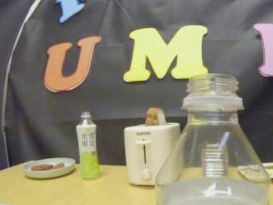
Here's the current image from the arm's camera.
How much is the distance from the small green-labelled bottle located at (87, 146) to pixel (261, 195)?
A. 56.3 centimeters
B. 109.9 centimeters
A.
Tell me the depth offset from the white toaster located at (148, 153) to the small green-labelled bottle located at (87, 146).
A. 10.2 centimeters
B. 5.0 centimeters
A.
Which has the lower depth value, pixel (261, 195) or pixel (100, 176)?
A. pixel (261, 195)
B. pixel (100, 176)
A.
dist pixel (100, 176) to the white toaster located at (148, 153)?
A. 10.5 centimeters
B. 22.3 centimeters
B.
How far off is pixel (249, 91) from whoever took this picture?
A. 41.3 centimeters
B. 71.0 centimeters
B.
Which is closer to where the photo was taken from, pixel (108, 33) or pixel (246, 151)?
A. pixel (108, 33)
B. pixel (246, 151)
B.
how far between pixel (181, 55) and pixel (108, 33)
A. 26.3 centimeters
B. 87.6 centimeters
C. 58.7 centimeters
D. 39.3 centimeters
D.
